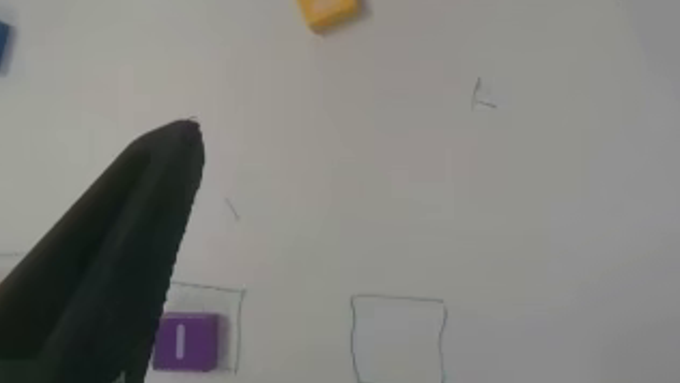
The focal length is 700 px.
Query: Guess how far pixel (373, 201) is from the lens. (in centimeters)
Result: Somewhere near 37.6 centimeters.
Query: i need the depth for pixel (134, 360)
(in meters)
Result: Pixel (134, 360) sits about 0.103 meters away.
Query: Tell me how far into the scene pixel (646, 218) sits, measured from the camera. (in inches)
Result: Roughly 13.8 inches.
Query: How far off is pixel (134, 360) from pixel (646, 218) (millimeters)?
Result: approx 311 millimeters
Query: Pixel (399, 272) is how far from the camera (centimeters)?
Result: I'd say 37.1 centimeters.
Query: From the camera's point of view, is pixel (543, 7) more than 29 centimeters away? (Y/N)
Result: Y
